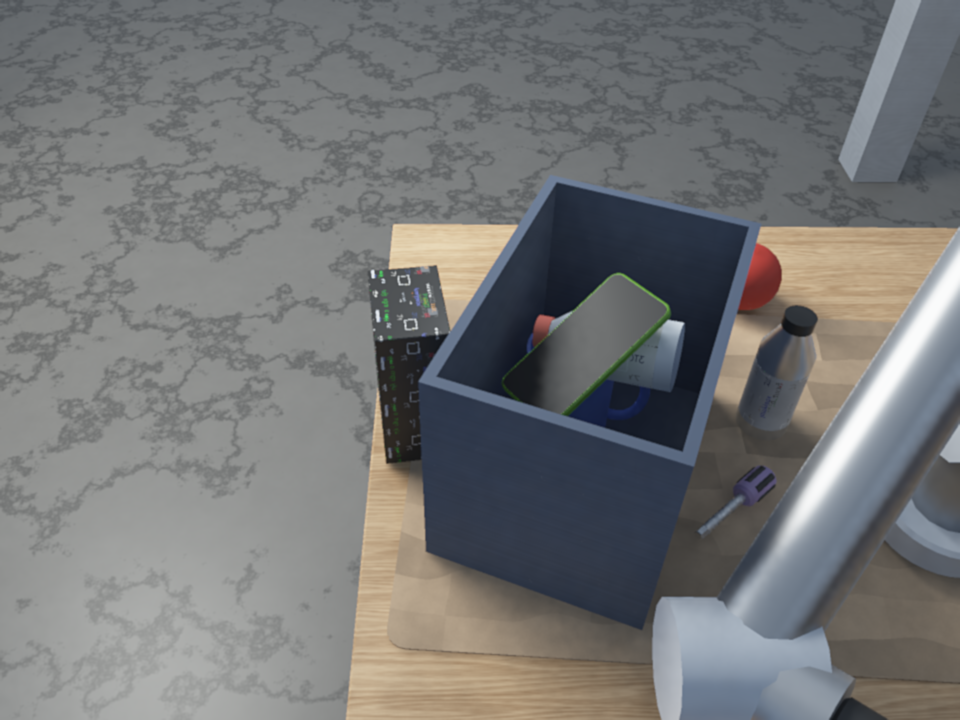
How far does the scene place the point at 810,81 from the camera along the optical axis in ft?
9.708

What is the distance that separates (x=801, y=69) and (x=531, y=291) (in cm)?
264.1

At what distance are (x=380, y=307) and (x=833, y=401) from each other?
502mm

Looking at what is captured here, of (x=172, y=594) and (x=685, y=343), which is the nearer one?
(x=685, y=343)

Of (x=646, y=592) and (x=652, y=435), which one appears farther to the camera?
(x=652, y=435)

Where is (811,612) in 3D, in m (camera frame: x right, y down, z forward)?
(0.223, 0.170, 0.570)

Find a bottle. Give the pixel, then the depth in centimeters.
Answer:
(778,375), 80.4 centimeters

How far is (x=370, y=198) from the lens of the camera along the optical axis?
93.81 inches

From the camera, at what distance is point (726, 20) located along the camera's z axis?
3.321 metres

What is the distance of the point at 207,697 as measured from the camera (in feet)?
4.455

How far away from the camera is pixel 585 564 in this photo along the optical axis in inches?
26.76

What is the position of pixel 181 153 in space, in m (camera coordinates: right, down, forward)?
(-0.894, -0.619, 2.532)

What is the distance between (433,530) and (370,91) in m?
2.374

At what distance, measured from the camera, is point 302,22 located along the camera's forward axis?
322.3 cm

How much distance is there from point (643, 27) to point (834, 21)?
2.543 ft

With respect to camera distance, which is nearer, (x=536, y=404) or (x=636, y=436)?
(x=536, y=404)

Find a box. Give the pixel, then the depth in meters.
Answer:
(405, 349), 0.729 meters

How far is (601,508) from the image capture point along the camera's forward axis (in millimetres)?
624

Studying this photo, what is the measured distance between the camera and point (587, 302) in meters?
0.733
